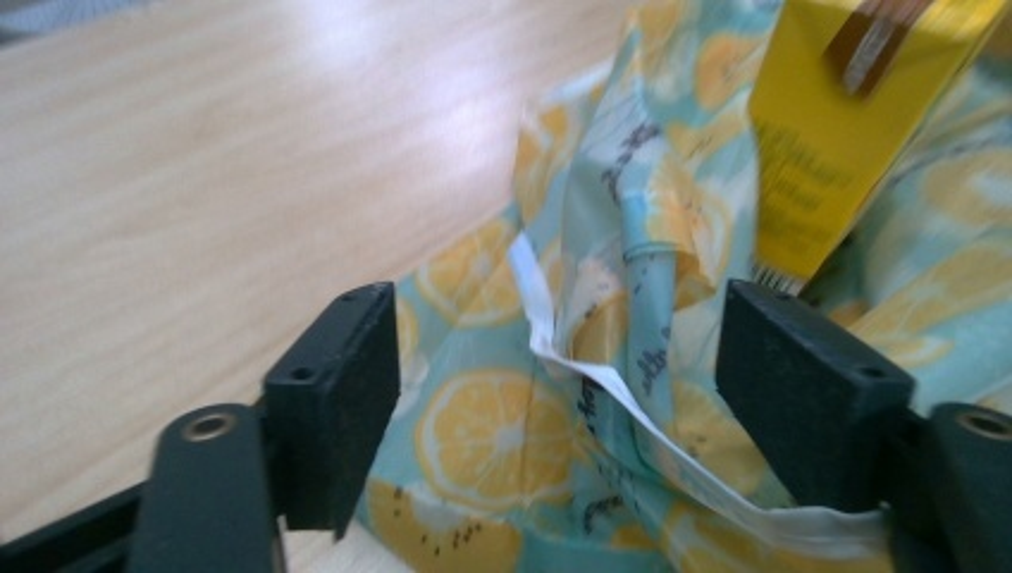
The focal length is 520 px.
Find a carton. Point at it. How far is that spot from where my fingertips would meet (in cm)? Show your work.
Where the fingertips would meet: at (550, 321), depth ≈ 11.4 cm
Carton: at (838, 144), depth ≈ 14.0 cm
Forward = object depth - fingertip depth = 14.0 - 11.4 = 2.6 cm
Right of the fingertips ≈ 8.1 cm
Down from the fingertips ≈ -4.6 cm
Distance = √(forward² + right² + down²) = √(2.6² + 8.1² + (-4.6)²) = 9.7 cm
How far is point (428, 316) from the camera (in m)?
0.185
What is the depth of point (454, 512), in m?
0.144
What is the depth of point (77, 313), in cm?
20.6
